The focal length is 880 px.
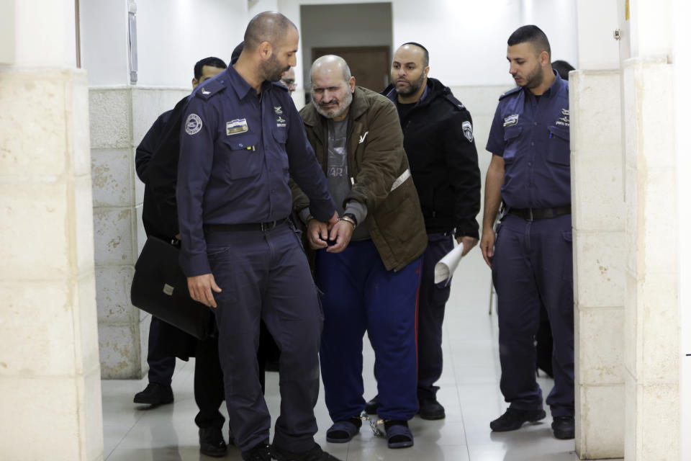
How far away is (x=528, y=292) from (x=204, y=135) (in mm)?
1570

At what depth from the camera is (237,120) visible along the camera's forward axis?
10.2 ft

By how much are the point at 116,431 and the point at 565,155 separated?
2262 mm

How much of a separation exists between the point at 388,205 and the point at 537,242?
2.08 feet

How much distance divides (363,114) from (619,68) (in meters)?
1.02

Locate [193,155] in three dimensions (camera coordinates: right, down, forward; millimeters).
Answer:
(-521, -258, 3039)

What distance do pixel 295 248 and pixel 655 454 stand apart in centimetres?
141

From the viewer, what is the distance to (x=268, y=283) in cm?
323

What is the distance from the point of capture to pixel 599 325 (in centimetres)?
329

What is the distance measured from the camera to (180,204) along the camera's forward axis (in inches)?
121

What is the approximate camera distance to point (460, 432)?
3781 millimetres

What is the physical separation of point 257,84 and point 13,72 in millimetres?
938

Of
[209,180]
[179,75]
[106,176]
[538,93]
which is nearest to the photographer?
[209,180]

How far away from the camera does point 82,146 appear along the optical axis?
2.58 m

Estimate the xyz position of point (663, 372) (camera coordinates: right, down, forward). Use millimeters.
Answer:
(938, 419, 2609)

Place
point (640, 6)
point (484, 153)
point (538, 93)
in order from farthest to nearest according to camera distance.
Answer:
1. point (484, 153)
2. point (538, 93)
3. point (640, 6)

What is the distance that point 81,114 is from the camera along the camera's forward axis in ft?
8.46

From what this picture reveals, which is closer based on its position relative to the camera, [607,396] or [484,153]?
[607,396]

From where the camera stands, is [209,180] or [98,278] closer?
[209,180]

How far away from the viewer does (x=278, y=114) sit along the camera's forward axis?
3.25 m

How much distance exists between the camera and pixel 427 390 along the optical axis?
13.3ft

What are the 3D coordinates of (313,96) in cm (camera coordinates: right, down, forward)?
(-13, -55, 361)

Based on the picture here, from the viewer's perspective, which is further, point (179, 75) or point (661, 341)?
point (179, 75)
